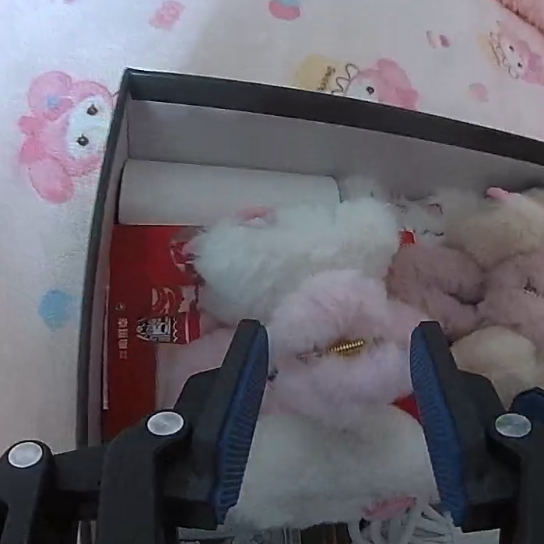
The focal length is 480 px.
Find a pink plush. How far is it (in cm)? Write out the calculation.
Position in the image: (335, 307)
Edge pixels: (329, 424), (352, 270)
Span in the image = √((352 - 329)² + (424 - 270)²) = 156 px
True span ≈ 5.0 cm
Distance = focal length × true span / span in the image = 480 × 5.0 / 156 = 15.4 cm
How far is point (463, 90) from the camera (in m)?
0.38
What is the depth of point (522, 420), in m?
0.08
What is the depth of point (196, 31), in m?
0.31
